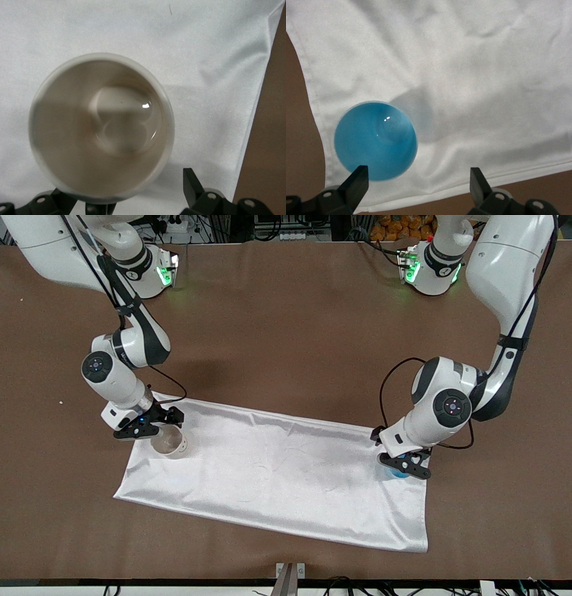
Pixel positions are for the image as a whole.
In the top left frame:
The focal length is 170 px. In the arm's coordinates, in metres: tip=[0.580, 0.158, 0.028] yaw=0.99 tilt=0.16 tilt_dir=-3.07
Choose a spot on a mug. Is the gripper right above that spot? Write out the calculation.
Mug: pixel (100, 127)
Spot straight below the gripper: (132, 171)
Gap right in the picture: about -0.037 m
Gap up in the picture: about 0.039 m
Picture right, in the arm's axes = (cos(yaw), sin(yaw)) = (cos(0.99), sin(0.99)) = (0.549, 0.836)
Picture up, in the arm's axes = (-sin(yaw), cos(yaw)) = (-0.836, 0.549)
Move = gap right * picture right + gap up * picture up = -0.037 * (0.549, 0.836) + 0.039 * (-0.836, 0.549) = (-0.053, -0.010) m
New position = tip + move = (0.580, 0.158) + (-0.053, -0.010) = (0.527, 0.148) m
Length of the move = sqrt((-0.053)^2 + (-0.010)^2) = 0.054 m
Lined up (within 0.02 m)? 0.054 >= 0.02, so no
